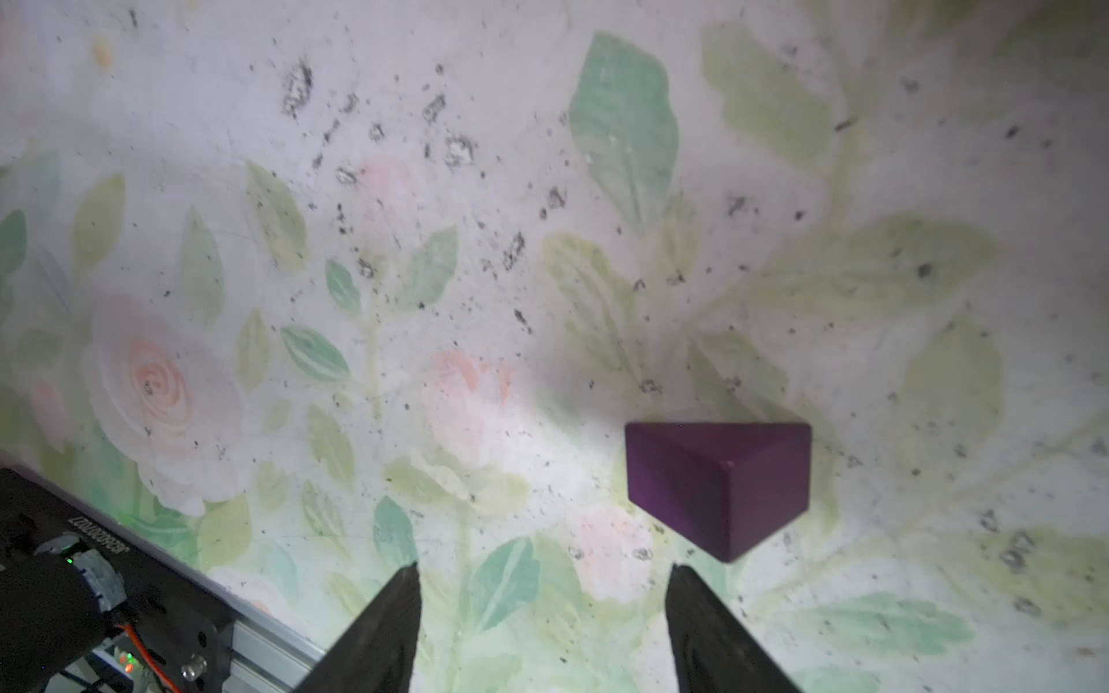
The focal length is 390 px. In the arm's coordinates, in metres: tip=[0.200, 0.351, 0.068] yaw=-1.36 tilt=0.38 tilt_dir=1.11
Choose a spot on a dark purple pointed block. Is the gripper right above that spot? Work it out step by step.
Dark purple pointed block: at (718, 477)
Spot straight below the gripper: (583, 474)
Gap right in the picture: about 0.042 m
Gap up in the picture: about 0.019 m
Picture right, in the arm's axes = (cos(yaw), sin(yaw)) = (cos(-1.36), sin(-1.36)) = (0.209, -0.978)
Picture up, in the arm's axes = (-sin(yaw), cos(yaw)) = (0.978, 0.209)
Move = gap right * picture right + gap up * picture up = 0.042 * (0.209, -0.978) + 0.019 * (0.978, 0.209) = (0.027, -0.037) m
Target = tip + move = (0.200, 0.351) + (0.027, -0.037) = (0.227, 0.314) m
Distance to move = sqrt(0.027^2 + (-0.037)^2) = 0.046 m
Lined up (within 0.02 m)? 0.046 >= 0.02, so no
